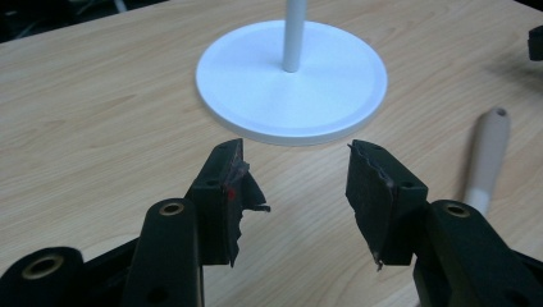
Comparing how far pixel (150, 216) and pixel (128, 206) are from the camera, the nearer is pixel (150, 216).
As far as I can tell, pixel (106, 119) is 275 mm from the camera.
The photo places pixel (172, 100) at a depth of 292 mm.
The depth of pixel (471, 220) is 65 mm.
